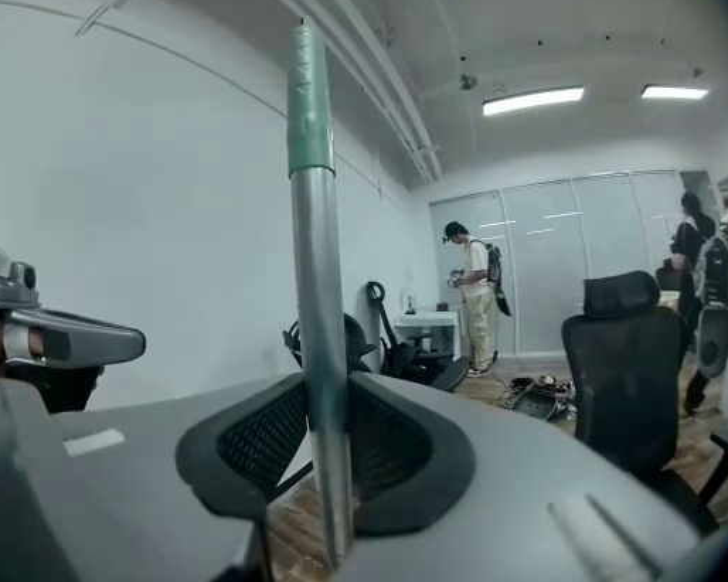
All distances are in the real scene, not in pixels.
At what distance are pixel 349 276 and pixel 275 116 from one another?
114.9cm

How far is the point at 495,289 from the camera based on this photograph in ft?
7.693

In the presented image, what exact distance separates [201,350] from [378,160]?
2542 millimetres

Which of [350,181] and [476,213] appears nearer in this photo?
[350,181]

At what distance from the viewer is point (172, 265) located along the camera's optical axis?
540 millimetres

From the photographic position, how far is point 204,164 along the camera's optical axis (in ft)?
2.015

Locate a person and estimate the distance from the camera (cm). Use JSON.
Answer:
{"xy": [476, 286], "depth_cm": 232.4}

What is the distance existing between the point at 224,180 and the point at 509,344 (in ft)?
11.328

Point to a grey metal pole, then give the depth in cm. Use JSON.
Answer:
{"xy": [317, 340], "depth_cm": 8.6}

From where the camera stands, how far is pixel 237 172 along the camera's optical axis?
752 millimetres

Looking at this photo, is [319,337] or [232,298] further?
[232,298]

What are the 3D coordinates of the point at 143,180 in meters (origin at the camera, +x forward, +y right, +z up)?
(0.419, -0.700, 0.348)

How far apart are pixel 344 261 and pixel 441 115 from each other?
286.7cm

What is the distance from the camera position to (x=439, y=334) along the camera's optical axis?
6.864ft

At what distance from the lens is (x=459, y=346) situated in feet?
6.963

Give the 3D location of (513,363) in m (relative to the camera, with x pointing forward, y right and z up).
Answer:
(2.524, 1.947, -0.951)

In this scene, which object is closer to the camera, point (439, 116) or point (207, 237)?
point (207, 237)

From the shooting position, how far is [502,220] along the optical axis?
2.747 m

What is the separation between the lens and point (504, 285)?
2.746 metres
